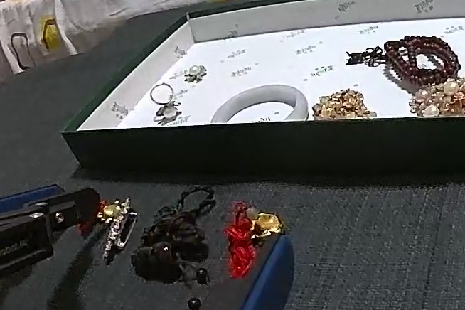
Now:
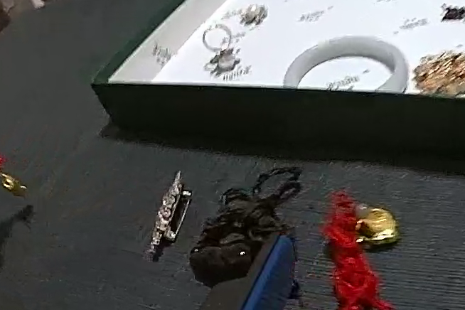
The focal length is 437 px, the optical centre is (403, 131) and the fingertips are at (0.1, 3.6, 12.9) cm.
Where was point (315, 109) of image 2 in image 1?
[230, 140]
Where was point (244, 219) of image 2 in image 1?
[170, 226]
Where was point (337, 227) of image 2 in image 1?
[236, 229]
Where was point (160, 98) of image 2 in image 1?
[114, 141]
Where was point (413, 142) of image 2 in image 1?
[305, 162]
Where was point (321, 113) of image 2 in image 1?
[235, 143]
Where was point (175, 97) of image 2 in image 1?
[125, 139]
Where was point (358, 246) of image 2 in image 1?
[252, 242]
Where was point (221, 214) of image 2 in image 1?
[154, 224]
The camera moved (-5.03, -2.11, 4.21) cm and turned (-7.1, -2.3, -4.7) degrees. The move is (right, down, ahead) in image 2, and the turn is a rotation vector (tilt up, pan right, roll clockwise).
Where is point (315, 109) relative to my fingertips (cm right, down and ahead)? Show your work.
Same point in image 1: (230, 140)
Lens distortion: too large to triangulate
Depth by eye: about 18.9 cm
Right of the camera = (x - centre x) * depth / focal length = (315 - 403) * 18.9 / 437 = -3.8 cm
Down from the camera = (y - centre y) * depth / focal length = (109 - 131) * 18.9 / 437 = -1.0 cm
From the fingertips = (right, down, depth) - fingertips = (-3.8, -1.0, 18.9) - (0.1, 3.6, 12.9) = (-3.9, -4.6, 6.0) cm
Would the fingertips close on that exact spot? no
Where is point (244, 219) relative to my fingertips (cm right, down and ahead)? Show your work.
Same point in image 1: (170, 226)
Lens distortion: too large to triangulate
Depth by eye: about 16.4 cm
Right of the camera: about -6.3 cm
Down from the camera: about 3.5 cm
From the fingertips = (right, down, depth) - fingertips = (-6.3, 3.5, 16.4) - (0.1, 3.6, 12.9) = (-6.4, -0.1, 3.5) cm
Would the fingertips close on that exact spot? no
